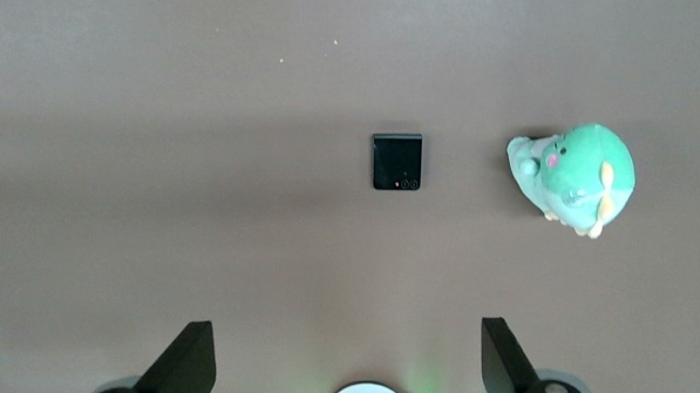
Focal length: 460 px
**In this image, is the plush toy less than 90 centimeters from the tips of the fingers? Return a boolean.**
True

